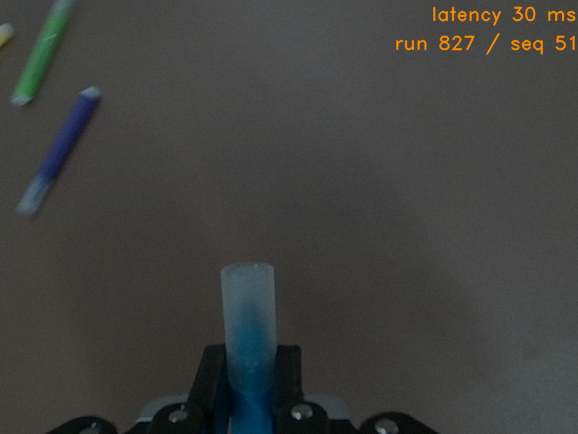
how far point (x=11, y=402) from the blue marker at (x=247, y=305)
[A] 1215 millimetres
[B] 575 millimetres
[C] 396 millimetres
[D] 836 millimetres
C
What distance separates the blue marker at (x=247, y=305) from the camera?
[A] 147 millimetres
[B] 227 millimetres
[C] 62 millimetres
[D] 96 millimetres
A
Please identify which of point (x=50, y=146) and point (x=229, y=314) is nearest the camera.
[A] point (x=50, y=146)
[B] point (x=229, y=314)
B
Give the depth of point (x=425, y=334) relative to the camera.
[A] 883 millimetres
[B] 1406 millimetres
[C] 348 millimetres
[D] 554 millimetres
C
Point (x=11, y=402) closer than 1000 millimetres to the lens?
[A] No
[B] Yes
B
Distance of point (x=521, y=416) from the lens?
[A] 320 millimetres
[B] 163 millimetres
A
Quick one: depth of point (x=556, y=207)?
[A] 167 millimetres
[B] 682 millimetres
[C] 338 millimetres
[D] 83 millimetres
C
